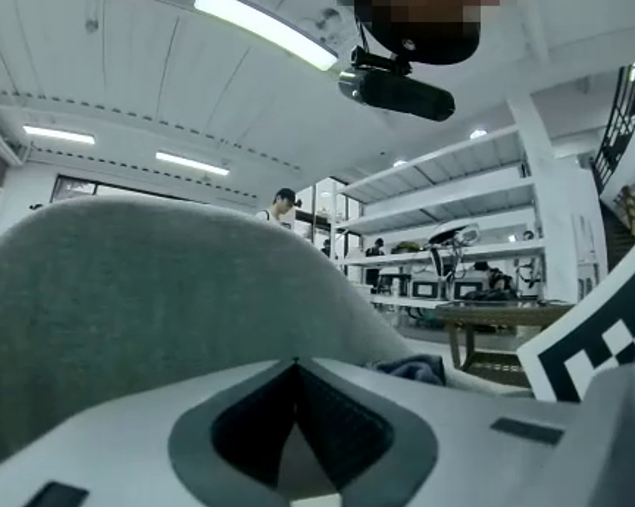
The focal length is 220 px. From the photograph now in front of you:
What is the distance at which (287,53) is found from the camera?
63.44 inches

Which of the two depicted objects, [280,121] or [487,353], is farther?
[280,121]

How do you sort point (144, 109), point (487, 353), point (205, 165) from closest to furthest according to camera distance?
point (487, 353) < point (144, 109) < point (205, 165)

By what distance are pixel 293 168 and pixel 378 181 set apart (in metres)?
2.259

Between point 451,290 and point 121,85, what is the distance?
13.731 ft

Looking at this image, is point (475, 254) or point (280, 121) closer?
point (475, 254)

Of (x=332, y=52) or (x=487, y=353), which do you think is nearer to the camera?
(x=487, y=353)

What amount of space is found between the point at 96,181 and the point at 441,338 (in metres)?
6.424

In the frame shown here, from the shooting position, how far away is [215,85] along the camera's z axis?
2047 mm

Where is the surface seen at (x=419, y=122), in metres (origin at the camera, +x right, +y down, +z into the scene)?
(1.306, -1.614, 2.446)

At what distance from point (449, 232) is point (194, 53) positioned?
9.660 ft

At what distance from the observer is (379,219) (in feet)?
7.402

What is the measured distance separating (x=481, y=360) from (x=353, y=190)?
6.881 feet

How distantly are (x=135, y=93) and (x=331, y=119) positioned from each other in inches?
103.18

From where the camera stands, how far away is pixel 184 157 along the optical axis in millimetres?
2975

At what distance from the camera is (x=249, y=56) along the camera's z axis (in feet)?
5.648

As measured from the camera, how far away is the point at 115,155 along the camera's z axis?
303.3 centimetres

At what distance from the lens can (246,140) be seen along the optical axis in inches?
124.89

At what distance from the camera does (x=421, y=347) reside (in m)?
2.013

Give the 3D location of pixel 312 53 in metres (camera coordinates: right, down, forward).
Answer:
(0.001, -1.625, 1.439)

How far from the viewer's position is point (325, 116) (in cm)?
270.3

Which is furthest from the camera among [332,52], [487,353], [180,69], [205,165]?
[205,165]

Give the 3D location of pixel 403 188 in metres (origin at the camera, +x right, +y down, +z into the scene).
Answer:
(1.021, -0.755, 2.511)
